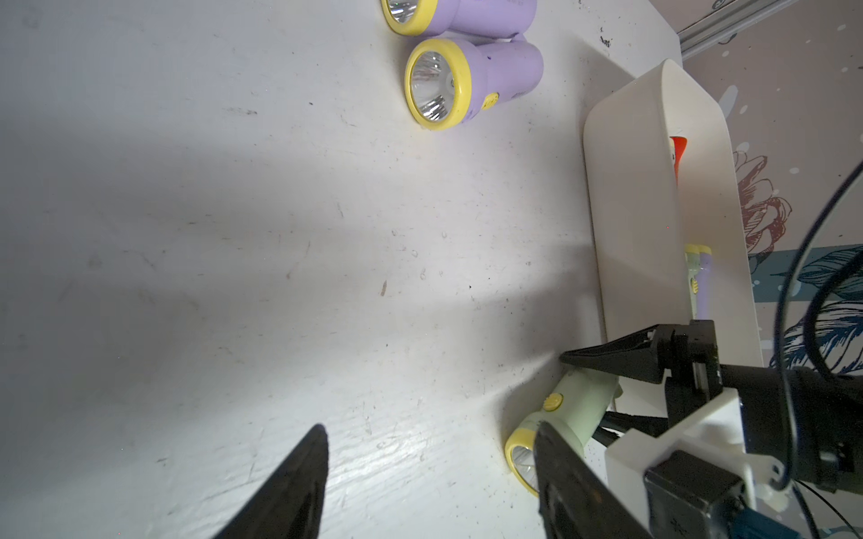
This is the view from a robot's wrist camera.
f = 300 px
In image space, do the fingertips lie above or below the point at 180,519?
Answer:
The fingertips appear above the point at 180,519 in the frame.
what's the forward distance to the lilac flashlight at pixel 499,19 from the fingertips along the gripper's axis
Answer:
0.200 m forward.
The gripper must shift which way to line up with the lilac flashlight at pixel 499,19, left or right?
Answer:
For the lilac flashlight at pixel 499,19, it's right.
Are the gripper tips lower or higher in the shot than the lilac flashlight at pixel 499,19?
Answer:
The gripper tips are lower in the shot.
